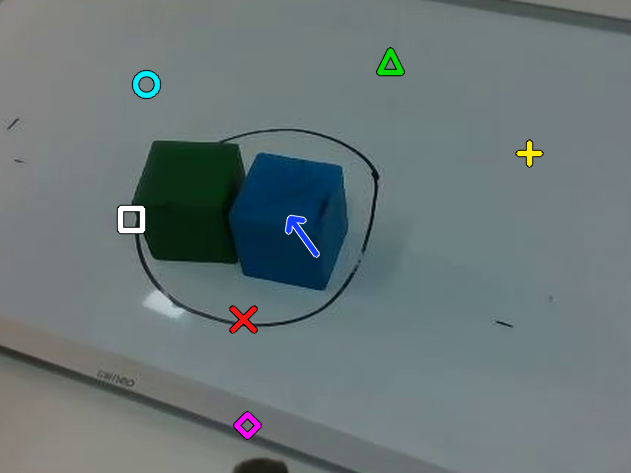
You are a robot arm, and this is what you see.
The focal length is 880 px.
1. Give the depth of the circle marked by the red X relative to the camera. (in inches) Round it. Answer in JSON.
{"answer_in": 19}
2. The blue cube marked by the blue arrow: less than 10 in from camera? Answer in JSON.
{"answer": false}
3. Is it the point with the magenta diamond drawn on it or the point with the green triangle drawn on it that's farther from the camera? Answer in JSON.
{"answer": "point with the green triangle drawn on it"}
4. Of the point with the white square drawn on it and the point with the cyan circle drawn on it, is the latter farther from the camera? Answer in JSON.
{"answer": true}
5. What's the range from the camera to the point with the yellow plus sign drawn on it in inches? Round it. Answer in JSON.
{"answer_in": 22}
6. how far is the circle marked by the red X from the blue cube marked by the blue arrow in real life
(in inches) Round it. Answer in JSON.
{"answer_in": 3}
